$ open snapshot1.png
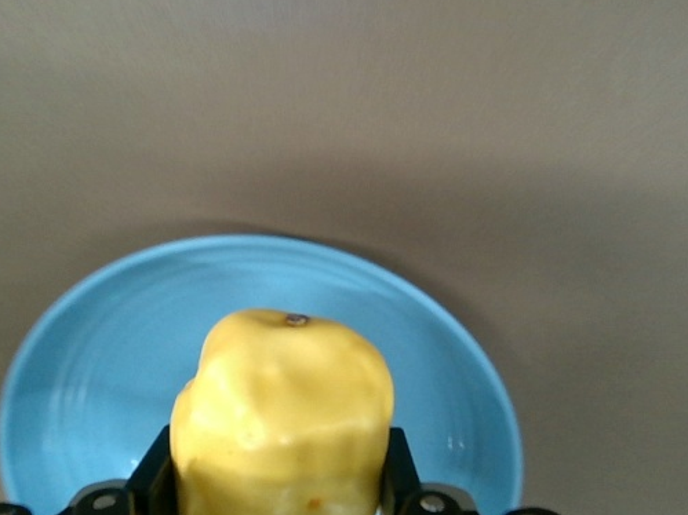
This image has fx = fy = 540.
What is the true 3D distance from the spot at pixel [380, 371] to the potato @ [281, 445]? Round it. Approx. 3 cm
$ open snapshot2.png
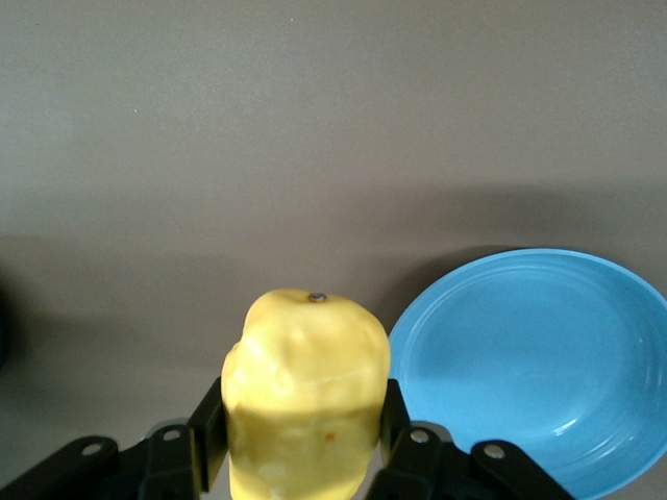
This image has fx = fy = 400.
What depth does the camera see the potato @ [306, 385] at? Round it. Approx. 12 cm
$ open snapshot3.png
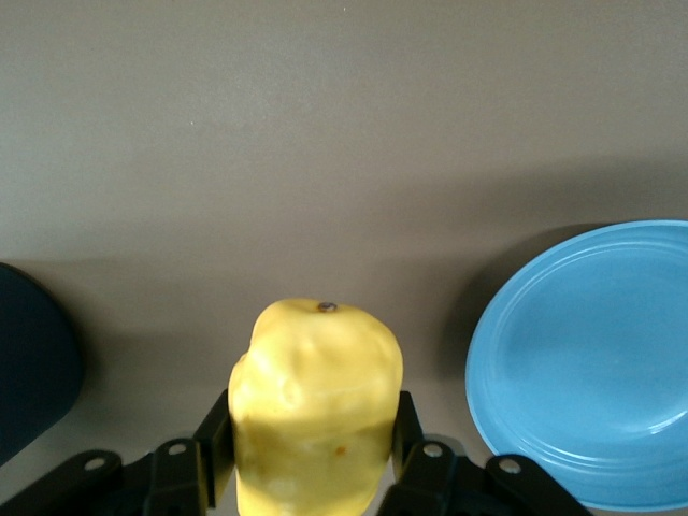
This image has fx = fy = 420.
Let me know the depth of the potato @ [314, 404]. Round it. Approx. 12 cm
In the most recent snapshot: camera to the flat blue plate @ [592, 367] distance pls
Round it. Approx. 27 cm
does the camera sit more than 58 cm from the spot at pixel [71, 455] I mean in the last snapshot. No
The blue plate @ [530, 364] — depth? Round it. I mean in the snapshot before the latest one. Approx. 28 cm
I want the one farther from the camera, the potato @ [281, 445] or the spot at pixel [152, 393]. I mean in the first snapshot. The spot at pixel [152, 393]
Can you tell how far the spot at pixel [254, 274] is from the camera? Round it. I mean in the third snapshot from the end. Approx. 19 cm
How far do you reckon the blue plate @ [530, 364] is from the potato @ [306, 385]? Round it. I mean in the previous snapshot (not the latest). Approx. 22 cm
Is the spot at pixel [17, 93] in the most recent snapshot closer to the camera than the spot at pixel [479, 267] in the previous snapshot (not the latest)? No
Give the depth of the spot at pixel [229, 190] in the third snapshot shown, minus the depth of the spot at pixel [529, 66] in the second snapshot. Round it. 5 cm
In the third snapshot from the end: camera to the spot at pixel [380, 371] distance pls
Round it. Approx. 14 cm
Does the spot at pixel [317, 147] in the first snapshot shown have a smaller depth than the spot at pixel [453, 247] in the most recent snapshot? Yes
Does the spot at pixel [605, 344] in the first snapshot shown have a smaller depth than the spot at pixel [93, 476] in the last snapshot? No
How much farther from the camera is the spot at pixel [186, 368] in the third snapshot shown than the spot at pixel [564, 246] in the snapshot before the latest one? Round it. 7 cm
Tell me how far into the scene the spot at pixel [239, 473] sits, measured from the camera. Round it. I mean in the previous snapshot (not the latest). Approx. 13 cm
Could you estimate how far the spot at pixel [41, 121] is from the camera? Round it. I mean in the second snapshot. Approx. 28 cm
